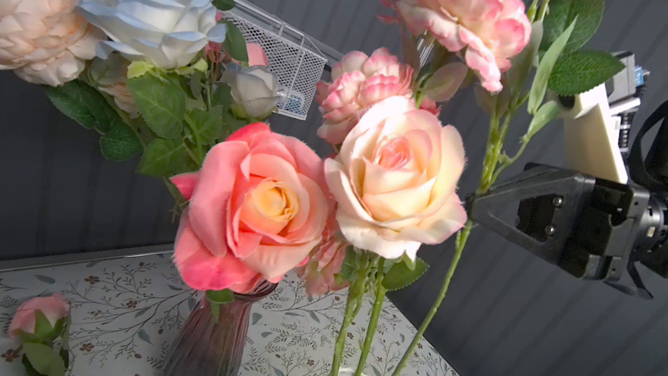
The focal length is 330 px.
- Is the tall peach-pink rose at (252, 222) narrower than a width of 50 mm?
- No
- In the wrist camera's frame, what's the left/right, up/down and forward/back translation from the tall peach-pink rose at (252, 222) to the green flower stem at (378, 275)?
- 66 mm right, 37 mm down, 81 mm forward
